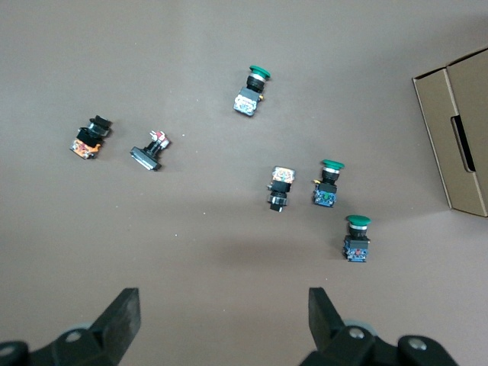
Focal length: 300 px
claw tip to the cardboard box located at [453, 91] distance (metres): 0.44
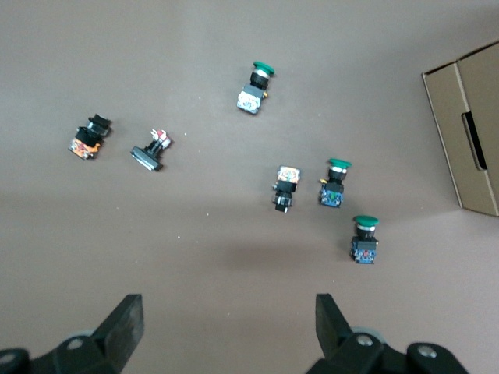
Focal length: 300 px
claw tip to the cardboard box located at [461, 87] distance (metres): 0.44
